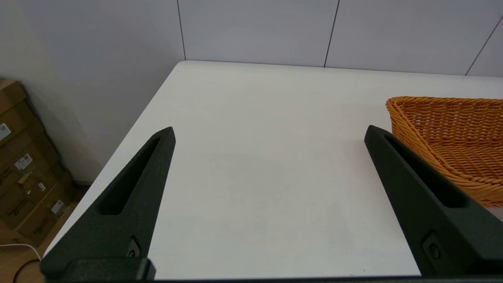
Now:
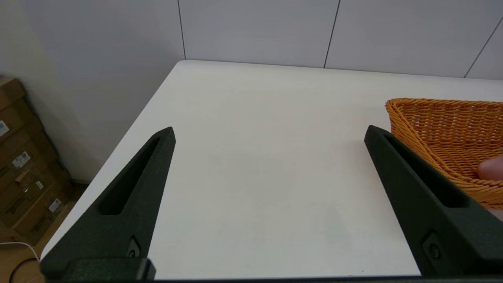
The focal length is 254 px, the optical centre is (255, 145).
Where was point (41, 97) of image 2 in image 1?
[42, 99]
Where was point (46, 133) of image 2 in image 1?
[48, 135]
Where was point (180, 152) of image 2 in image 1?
[181, 152]
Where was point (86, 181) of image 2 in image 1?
[88, 183]
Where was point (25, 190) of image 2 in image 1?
[27, 192]
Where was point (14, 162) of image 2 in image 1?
[16, 164]
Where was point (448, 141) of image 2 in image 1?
[450, 139]
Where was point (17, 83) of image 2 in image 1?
[18, 85]
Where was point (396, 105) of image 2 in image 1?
[396, 103]
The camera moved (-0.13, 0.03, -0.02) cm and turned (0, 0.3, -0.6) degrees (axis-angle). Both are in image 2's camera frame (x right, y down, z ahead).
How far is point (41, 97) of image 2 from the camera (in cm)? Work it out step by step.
Match in image 1: (42, 99)
Lens distortion: small
Corrected for the turn = (42, 99) rotated by (0, -0.3, 0.6) degrees = (40, 97)
Shift in x = 40 - 41 = -1 px, too small to triangulate
Depth by eye ≈ 89.1 cm
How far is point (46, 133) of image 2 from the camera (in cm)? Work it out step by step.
Match in image 1: (48, 135)
Lens distortion: small
Corrected for the turn = (48, 135) rotated by (0, -0.3, 0.6) degrees = (46, 133)
Shift in x = 46 - 46 = 0 px, too small to triangulate
Depth by eye ≈ 100.1 cm
